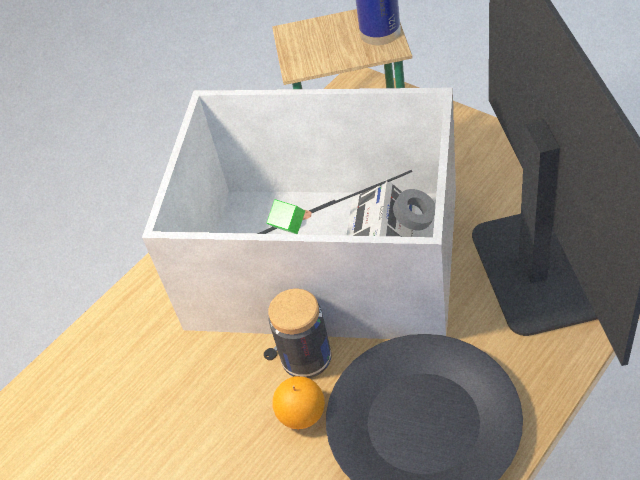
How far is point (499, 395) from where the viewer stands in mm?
1195

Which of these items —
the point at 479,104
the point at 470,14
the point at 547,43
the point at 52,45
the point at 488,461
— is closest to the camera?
the point at 547,43

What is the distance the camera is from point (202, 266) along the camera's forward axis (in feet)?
4.01

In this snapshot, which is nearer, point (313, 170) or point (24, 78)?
point (313, 170)

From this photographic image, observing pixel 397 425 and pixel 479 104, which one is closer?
pixel 397 425

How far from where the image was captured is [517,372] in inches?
48.43

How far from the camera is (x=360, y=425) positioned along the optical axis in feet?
3.95

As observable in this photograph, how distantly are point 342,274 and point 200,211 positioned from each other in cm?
30.9

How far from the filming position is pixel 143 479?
1.20 metres

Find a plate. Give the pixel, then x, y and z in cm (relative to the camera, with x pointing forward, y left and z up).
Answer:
(424, 412), at (120.5, -14.2, -23.5)

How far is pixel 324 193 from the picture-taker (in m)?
1.50

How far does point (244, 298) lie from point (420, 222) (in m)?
0.28

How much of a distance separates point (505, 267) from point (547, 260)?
0.08m

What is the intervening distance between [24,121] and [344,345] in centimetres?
202.5

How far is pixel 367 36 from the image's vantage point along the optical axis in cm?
135.9

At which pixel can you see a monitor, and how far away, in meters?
[562, 183], 1.137 meters

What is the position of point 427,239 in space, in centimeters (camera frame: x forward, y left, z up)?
(112.1, -13.6, 0.1)

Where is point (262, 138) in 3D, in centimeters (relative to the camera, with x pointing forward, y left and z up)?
(142.3, 9.2, 16.3)

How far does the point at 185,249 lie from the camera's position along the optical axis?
1.20 m
